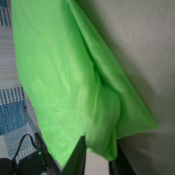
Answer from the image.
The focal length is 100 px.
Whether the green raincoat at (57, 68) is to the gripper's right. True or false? False.
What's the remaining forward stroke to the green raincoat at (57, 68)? 0.031m.
